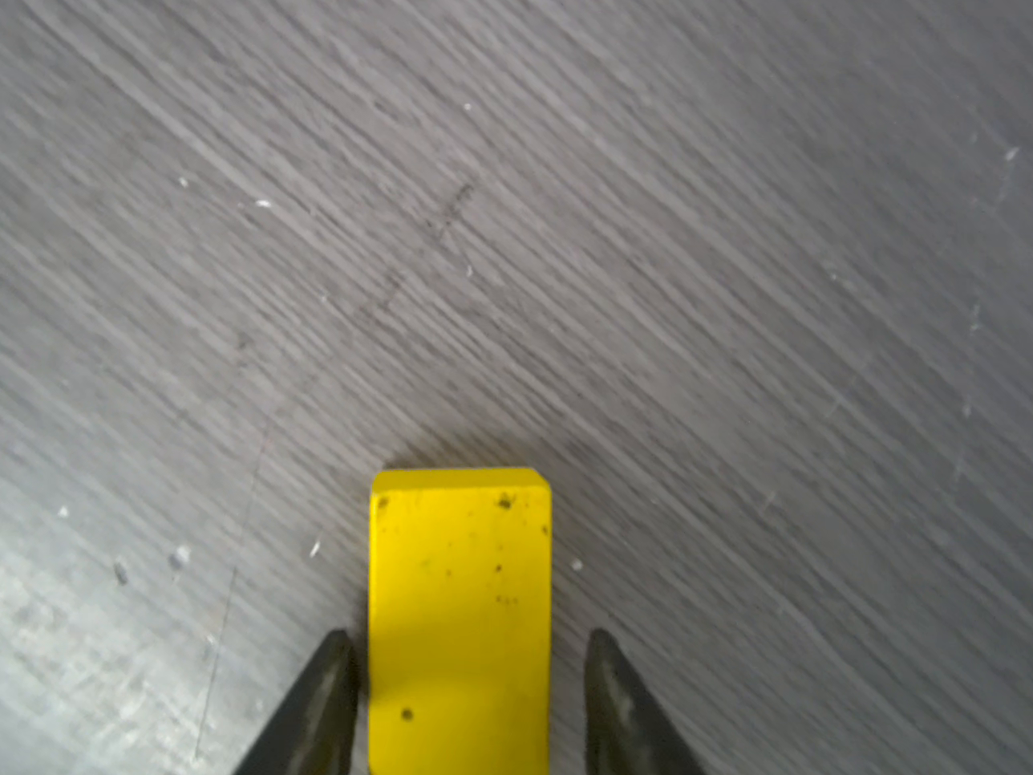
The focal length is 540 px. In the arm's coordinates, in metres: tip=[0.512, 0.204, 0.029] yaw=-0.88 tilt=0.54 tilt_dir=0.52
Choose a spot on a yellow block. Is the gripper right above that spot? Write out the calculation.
Yellow block: at (459, 525)
Spot straight below the gripper: (485, 654)
Gap right in the image ~ -0.005 m
Gap up in the image ~ 0.025 m
Image right, in the arm's axes = (cos(yaw), sin(yaw)) = (cos(-0.88), sin(-0.88)) = (0.637, -0.771)
Image up, in the arm's axes = (-sin(yaw), cos(yaw)) = (0.771, 0.637)
Move = gap right * image right + gap up * image up = -0.005 * (0.637, -0.771) + 0.025 * (0.771, 0.637) = (0.016, 0.020) m
Target = tip + move = (0.512, 0.204) + (0.016, 0.020) = (0.528, 0.224) m
Distance to move = sqrt(0.016**2 + 0.020**2) = 0.026 m
Lined up (within 0.02 m)? 0.026 >= 0.02, so no
